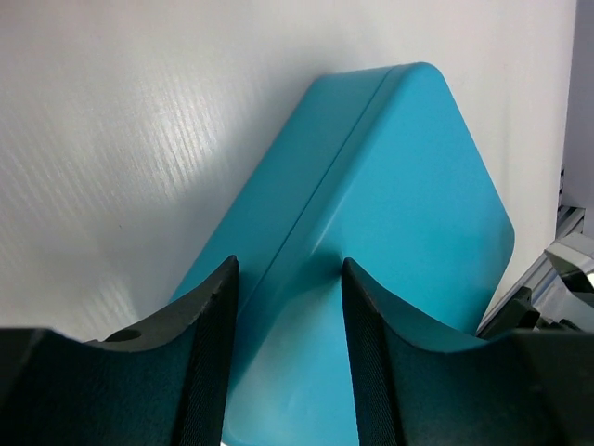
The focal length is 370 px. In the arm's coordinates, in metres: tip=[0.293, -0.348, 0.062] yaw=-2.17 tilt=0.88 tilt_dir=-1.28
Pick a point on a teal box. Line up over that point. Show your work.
Teal box: pixel (372, 177)
Going straight down, the gripper lands at: (289, 269)
Error right in the picture ≈ 0.031 m
Error up in the picture ≈ 0.037 m
Picture right, in the arm's axes = (cos(yaw), sin(yaw)) = (cos(-2.17), sin(-2.17)) = (-0.564, -0.826)
Picture up, in the arm's axes = (-sin(yaw), cos(yaw)) = (0.826, -0.564)
Move = error right * picture right + error up * picture up = 0.031 * (-0.564, -0.826) + 0.037 * (0.826, -0.564) = (0.013, -0.046) m
Goal = tip + move = (0.293, -0.348) + (0.013, -0.046) = (0.306, -0.394) m
Distance to move = sqrt(0.013^2 + (-0.046)^2) = 0.048 m
Lined up before moving (within 0.02 m)? 0.048 >= 0.02, so no
